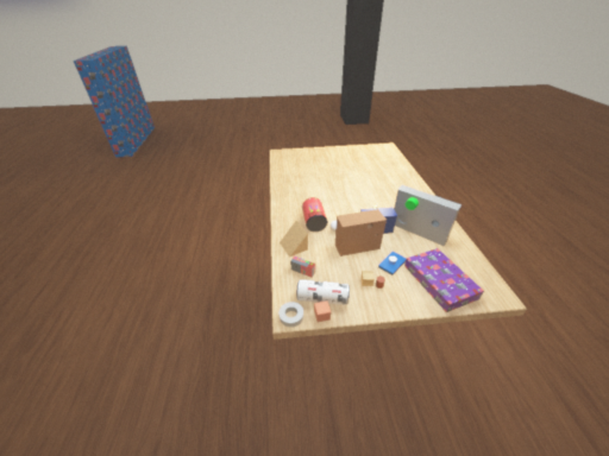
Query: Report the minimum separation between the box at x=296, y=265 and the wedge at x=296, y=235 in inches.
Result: 1.4in
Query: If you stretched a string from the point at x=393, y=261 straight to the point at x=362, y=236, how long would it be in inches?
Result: 4.4in
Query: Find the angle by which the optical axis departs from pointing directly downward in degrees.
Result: 51°
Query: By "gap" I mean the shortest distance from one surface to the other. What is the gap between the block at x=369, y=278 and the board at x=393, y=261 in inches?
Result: 1.8in
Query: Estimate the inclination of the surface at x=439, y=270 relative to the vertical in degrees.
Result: 90°
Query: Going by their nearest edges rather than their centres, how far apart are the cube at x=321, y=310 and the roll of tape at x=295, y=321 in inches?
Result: 1.1in
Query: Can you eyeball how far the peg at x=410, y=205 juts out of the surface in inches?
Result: 0.8in
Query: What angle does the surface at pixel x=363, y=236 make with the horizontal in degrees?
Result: 90°
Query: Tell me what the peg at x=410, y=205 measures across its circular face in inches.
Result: 1.4in
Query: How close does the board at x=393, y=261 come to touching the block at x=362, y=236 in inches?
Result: 1.4in
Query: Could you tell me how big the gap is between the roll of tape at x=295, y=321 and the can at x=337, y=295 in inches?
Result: 0.4in
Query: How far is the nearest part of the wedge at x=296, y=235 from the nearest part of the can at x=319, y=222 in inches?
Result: 1.3in
